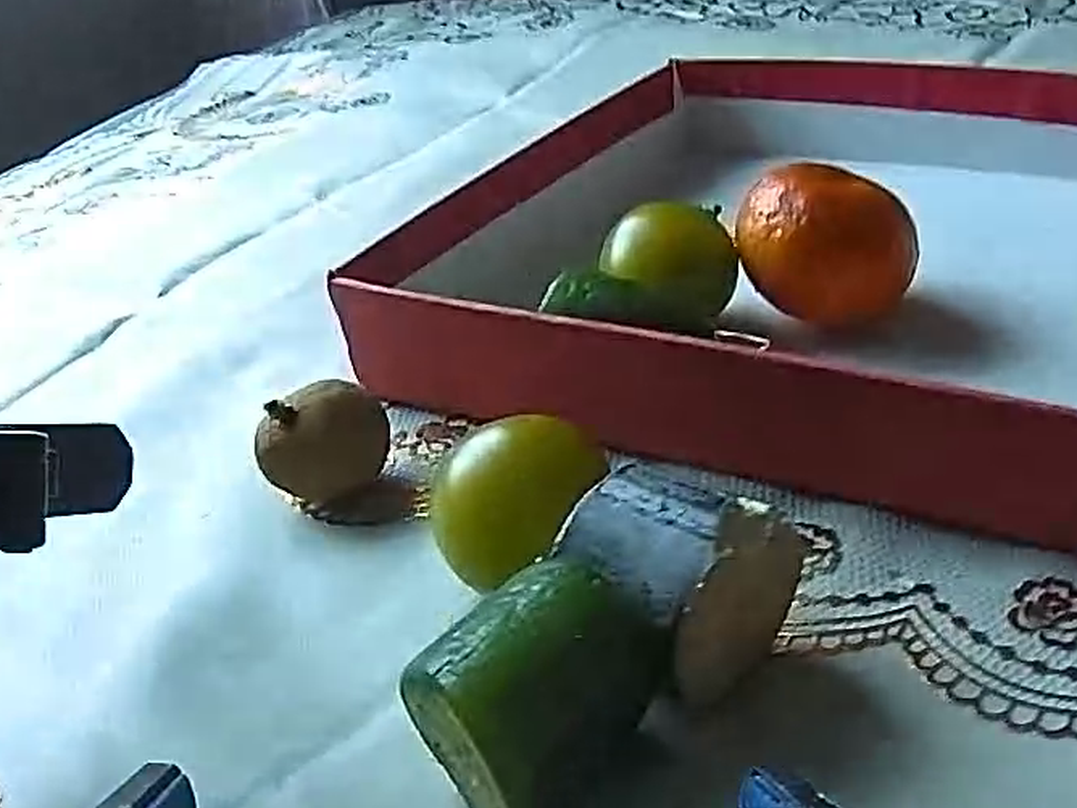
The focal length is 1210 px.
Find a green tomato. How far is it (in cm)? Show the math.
Location: (515, 500)
Opposite edges: (443, 557), (574, 426)
Apparent span = sqrt((574 - 443)^2 + (557 - 426)^2) = 185 px
Real span ≈ 3.5 cm
Distance from the camera = focal length * real span / apparent span = 1210 * 3.5 / 185 = 22.9 cm
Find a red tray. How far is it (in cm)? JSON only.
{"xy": [964, 455], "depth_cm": 20.6}
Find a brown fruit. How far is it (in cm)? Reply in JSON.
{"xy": [326, 436], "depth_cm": 26.6}
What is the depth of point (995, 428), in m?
0.20
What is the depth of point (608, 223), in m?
0.37
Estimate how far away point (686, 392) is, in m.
0.24
